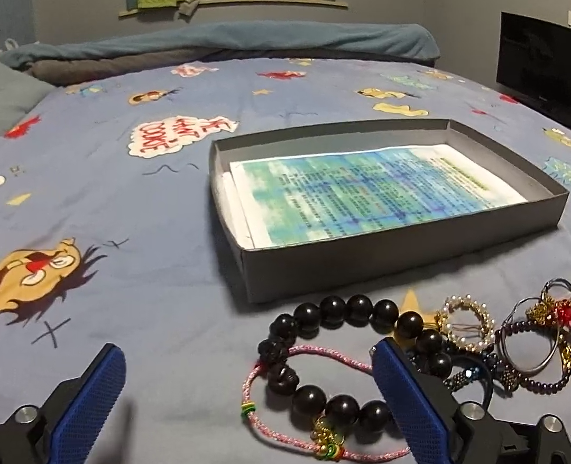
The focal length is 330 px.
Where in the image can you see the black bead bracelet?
[334, 309]

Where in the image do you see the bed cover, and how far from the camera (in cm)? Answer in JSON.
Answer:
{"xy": [144, 235], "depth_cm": 22.5}

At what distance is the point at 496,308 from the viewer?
0.561 feet

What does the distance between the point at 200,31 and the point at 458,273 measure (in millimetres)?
1192

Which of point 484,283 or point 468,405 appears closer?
point 468,405

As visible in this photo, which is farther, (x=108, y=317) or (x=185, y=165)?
(x=185, y=165)

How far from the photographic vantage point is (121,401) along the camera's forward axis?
118 millimetres

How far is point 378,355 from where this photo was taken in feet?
0.35

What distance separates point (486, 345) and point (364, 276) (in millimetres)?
84

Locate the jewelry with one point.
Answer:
(530,341)

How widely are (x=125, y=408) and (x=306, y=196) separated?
20.7cm

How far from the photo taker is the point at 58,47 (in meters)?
0.88

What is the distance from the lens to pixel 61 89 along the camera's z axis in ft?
2.72

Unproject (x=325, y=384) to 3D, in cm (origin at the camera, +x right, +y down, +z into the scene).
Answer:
(2.0, 7.0, 13.8)

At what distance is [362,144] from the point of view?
34.5 cm

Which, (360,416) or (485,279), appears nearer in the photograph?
(360,416)

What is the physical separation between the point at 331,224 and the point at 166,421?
0.561ft

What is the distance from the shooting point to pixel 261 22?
108.8 cm

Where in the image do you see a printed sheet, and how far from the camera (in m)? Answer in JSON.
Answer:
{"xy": [355, 193], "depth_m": 0.273}

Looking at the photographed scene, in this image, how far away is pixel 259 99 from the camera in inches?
21.99

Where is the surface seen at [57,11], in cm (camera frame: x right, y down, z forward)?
(-150.3, -159.7, 145.6)

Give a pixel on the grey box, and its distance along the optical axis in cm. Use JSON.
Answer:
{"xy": [355, 267], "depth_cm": 17.5}

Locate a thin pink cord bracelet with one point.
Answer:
(286, 439)
